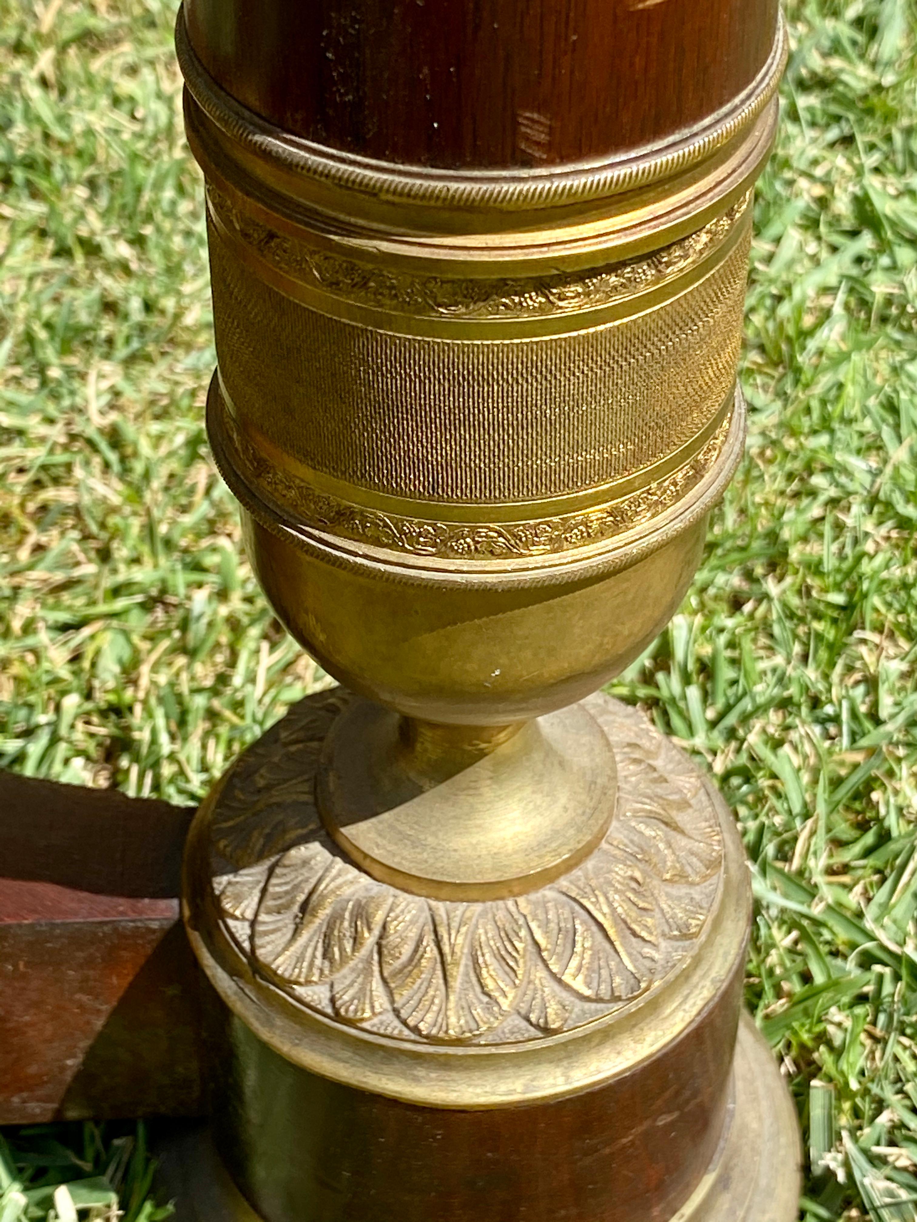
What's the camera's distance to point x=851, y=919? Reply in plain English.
Estimated at 0.54 m.
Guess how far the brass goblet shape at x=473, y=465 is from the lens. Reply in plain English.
Looks like 0.38 m.
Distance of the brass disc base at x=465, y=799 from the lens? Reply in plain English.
The brass disc base at x=465, y=799 sits about 0.47 m away.
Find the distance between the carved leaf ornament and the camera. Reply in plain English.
I'd estimate 0.46 m.
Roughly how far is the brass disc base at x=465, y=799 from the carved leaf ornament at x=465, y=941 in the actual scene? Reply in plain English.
I'd say 0.03 m.
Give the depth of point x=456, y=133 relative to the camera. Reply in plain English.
0.36 m from the camera.
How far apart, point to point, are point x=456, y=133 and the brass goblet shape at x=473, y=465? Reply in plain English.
I get 0.05 m.
